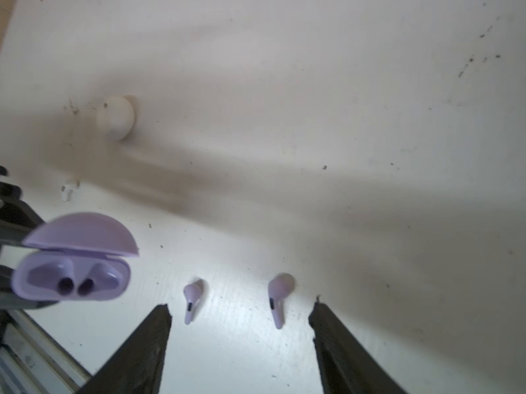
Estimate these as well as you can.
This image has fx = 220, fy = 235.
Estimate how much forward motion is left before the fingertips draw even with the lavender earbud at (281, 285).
2.2 in
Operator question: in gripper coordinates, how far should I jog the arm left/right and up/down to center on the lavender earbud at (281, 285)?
right: 1.3 in and down: 1.7 in
